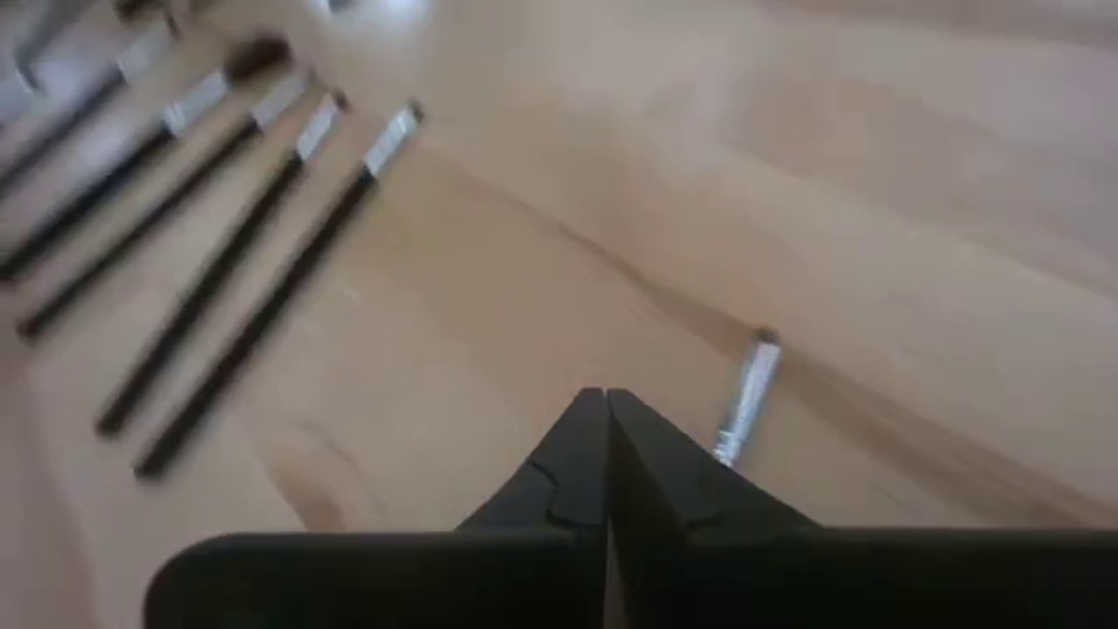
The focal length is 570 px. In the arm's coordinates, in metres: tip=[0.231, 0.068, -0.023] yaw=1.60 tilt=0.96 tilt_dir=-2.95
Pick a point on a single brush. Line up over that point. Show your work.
Single brush: at (748, 406)
Spot straight below the gripper: (609, 415)
Gap right in the picture ≈ 0.026 m
Gap up in the picture ≈ 0.000 m
Picture right, in the arm's axes = (cos(yaw), sin(yaw)) = (cos(1.60), sin(1.60)) = (-0.029, 1.000)
Picture up, in the arm's axes = (-sin(yaw), cos(yaw)) = (-1.000, -0.029)
Move = gap right × picture right + gap up × picture up = 0.026 × (-0.029, 1.000) + 0.000 × (-1.000, -0.029) = (-0.001, 0.026) m
New position = tip + move = (0.231, 0.068) + (-0.001, 0.026) = (0.230, 0.094) m
Distance to move = √((-0.001)² + 0.026²) = 0.026 m
Already lined up (within 0.02 m)? 0.026 ≥ 0.02, so no
